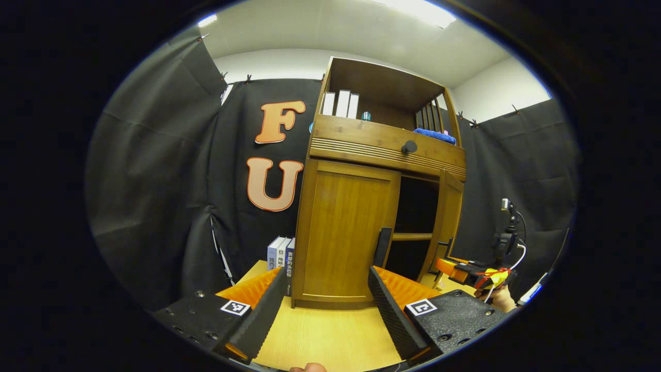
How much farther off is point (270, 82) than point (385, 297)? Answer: Approximately 77.1 cm
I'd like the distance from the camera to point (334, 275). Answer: Approximately 44.7 cm
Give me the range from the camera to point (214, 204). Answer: Approximately 78.1 cm
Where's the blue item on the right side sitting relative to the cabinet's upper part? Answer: On the cabinet's open upper shelf
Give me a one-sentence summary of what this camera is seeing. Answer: A fisheye view shows a gripper's jaws in front of a wooden cabinet with one door open, with books, dark curtains and orange-red letters F and U around it.
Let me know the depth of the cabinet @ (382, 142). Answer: Approximately 44.4 cm
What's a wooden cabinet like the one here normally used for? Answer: It's used for storing things on shelves and behind doors.
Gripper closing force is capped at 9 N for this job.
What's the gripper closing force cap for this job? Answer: 9 N
